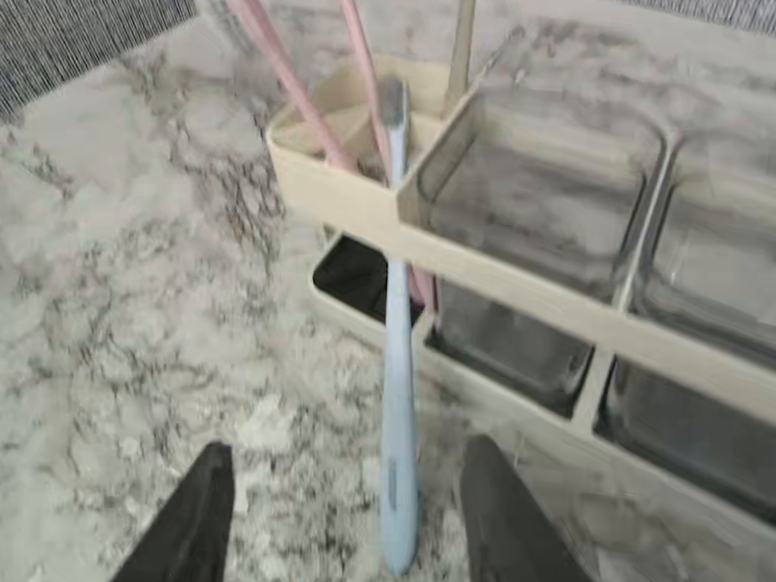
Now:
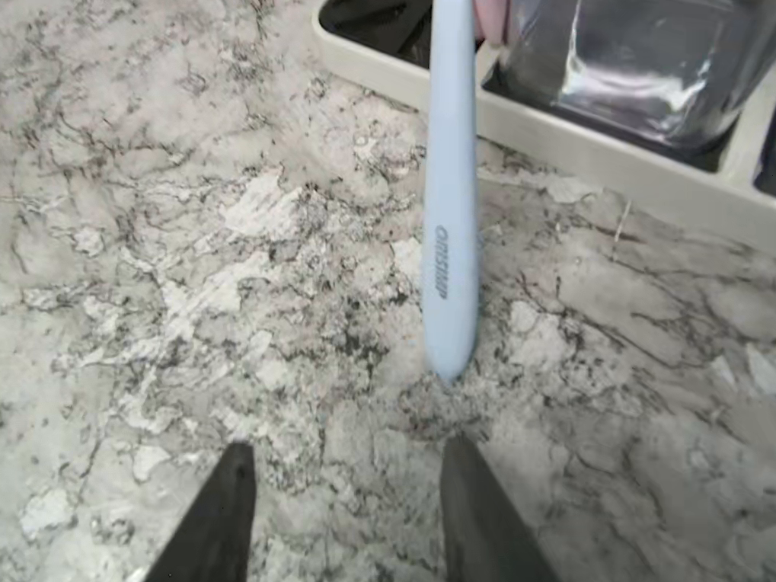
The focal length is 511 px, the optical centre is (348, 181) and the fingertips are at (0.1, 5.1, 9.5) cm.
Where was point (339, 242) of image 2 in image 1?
[322, 457]
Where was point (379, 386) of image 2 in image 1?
[349, 578]
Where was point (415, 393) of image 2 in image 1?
out of view
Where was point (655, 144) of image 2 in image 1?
[533, 396]
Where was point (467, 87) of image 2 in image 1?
[408, 359]
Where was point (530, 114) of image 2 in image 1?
[454, 368]
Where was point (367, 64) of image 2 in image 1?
[345, 317]
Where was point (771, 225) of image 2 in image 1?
[608, 461]
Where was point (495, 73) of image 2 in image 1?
[432, 333]
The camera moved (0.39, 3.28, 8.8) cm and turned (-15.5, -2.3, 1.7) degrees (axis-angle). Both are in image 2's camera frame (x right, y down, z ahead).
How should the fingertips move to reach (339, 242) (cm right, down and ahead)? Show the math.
Match in image 1: (322, 457)
Lens distortion: small, but non-square pixels can throw off triangulation
Depth ≈ 17.3 cm
Right of the camera ≈ -0.3 cm
Down from the camera ≈ 1.9 cm
Offset = (right, down, depth) − fingertips = (-0.3, 1.9, 17.3) − (0.1, 5.1, 9.5) = (-0.4, -3.2, 7.8) cm
Between the fingers? no
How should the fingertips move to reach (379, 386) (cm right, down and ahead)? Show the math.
Match in image 1: (349, 578)
Lens distortion: small
Corrected for the turn = (349, 578) rotated by (15.5, 2.3, -1.7) degrees = (376, 391)
Disparity in y = 391 − 386 = 5 px, too small to triangulate
Depth ≈ 14.6 cm
Right of the camera ≈ 0.9 cm
Down from the camera ≈ 5.5 cm
Offset = (right, down, depth) − fingertips = (0.9, 5.5, 14.6) − (0.1, 5.1, 9.5) = (0.8, 0.4, 5.1) cm
Between the fingers? no
